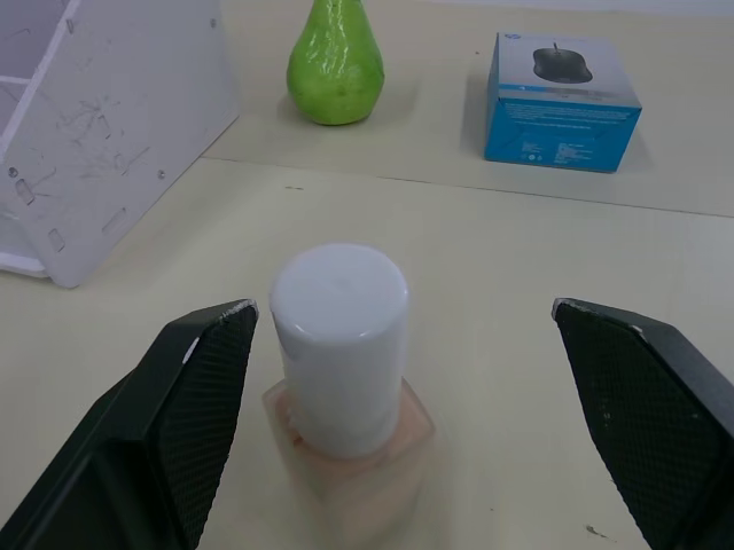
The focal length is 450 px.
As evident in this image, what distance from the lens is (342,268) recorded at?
8.1cm

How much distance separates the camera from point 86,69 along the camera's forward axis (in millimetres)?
203

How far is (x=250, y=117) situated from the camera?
339mm

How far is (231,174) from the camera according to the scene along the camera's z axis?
0.939 ft

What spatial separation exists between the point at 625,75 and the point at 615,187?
0.071m

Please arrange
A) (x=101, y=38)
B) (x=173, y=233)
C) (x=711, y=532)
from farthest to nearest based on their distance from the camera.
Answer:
1. (x=173, y=233)
2. (x=101, y=38)
3. (x=711, y=532)

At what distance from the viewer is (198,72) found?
0.283m

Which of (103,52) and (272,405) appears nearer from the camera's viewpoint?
(272,405)

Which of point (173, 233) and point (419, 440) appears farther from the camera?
point (173, 233)

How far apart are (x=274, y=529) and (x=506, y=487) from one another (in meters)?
0.077

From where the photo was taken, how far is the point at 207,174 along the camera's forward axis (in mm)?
287

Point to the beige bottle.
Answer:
[345,377]

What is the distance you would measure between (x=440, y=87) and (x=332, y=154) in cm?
12.8

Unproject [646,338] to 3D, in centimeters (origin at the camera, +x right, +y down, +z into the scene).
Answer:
(4.5, 1.1, 7.4)

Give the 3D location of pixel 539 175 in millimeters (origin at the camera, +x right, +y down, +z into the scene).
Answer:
(106, -60, 282)

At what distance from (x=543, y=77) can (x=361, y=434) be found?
10.29 inches

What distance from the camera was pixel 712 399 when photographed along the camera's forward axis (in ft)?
0.203

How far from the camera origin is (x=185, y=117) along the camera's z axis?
27.9cm
